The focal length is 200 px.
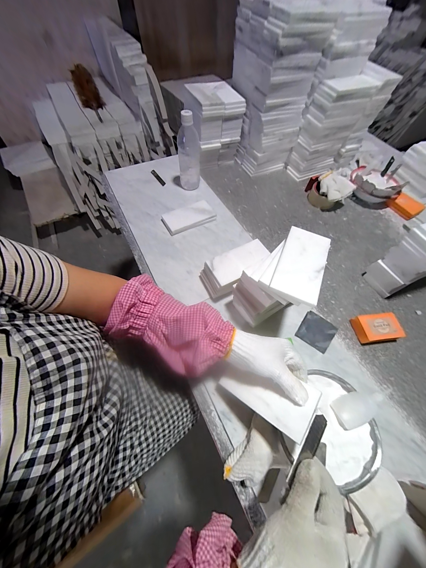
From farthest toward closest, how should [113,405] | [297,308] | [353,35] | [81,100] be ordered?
[81,100] → [353,35] → [297,308] → [113,405]

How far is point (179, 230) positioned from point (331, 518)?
60.2 cm

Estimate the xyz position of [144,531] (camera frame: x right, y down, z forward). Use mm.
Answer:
(-308, 1112, 898)

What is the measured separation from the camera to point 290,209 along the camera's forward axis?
677 mm

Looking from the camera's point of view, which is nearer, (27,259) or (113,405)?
(27,259)

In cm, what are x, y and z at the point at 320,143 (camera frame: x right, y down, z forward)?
(37.0, -48.5, 69.0)

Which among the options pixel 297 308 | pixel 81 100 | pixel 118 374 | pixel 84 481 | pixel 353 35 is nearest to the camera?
pixel 84 481

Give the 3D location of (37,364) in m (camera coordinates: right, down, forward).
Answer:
(-0.155, 0.071, 0.176)

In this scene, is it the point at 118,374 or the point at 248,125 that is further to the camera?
the point at 248,125

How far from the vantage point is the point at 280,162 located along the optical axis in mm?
784

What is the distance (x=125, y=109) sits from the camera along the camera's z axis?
1.542 m

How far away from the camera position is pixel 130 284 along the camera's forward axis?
0.304 metres

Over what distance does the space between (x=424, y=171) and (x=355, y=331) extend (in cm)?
71.0

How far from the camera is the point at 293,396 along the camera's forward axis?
11.30 inches

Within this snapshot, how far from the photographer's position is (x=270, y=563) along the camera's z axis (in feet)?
0.638

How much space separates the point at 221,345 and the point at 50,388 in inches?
7.92

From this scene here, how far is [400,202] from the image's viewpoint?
72.3cm

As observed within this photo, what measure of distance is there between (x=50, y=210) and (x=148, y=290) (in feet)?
5.975

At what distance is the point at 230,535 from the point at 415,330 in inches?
22.71

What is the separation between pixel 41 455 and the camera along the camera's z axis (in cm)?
15.9

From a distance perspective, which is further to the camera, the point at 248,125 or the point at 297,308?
the point at 248,125

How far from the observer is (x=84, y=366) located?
20.3cm

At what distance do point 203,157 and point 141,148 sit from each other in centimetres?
110.5
